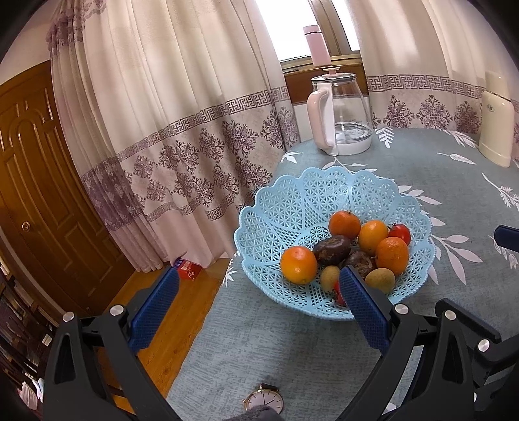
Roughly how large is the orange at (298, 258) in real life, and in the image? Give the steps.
True size ≈ 3.8 cm
Edges: (298, 245), (298, 284)
Apparent size = 284 − 245 = 39 px
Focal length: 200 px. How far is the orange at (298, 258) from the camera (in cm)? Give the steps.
Depth = focal length × true size ÷ apparent size = 200 × 3.8 ÷ 39 = 19.5 cm
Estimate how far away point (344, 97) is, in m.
0.364
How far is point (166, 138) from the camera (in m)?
0.816
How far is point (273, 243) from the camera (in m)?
0.237
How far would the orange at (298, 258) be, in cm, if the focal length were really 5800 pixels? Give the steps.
Depth = focal length × true size ÷ apparent size = 5800 × 3.8 ÷ 39 = 565.1 cm
